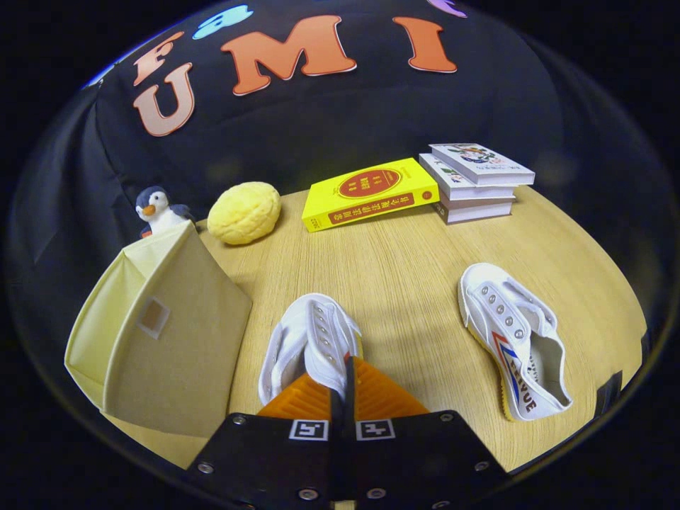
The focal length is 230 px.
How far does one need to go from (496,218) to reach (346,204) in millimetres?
303

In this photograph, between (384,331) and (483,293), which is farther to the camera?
(384,331)

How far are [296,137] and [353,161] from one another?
0.626 ft

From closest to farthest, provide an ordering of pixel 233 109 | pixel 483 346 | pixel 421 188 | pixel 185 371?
pixel 185 371 → pixel 483 346 → pixel 421 188 → pixel 233 109

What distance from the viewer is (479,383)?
0.545 feet

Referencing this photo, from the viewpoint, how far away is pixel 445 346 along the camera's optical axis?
0.215 meters

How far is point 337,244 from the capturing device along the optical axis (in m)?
0.414

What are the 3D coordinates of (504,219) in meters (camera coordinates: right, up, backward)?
(0.330, 0.087, -0.377)

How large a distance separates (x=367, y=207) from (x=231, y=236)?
0.283 m

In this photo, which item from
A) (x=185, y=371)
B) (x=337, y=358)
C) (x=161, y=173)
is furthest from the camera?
(x=161, y=173)

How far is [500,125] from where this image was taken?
0.502 meters

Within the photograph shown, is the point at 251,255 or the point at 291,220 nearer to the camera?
the point at 251,255

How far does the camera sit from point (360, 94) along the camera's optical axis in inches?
19.35

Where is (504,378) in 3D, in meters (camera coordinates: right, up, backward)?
(0.152, -0.128, -0.143)

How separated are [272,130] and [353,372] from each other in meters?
0.706

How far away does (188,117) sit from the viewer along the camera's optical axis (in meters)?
0.500

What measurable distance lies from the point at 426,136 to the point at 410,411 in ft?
2.380

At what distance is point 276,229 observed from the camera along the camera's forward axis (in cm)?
51.3

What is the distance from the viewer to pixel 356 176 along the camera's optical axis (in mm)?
510

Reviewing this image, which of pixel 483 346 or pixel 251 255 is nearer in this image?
pixel 483 346

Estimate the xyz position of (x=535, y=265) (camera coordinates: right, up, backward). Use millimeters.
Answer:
(303, -14, -266)

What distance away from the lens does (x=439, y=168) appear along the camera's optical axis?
44.7cm

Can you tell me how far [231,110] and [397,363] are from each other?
797 mm
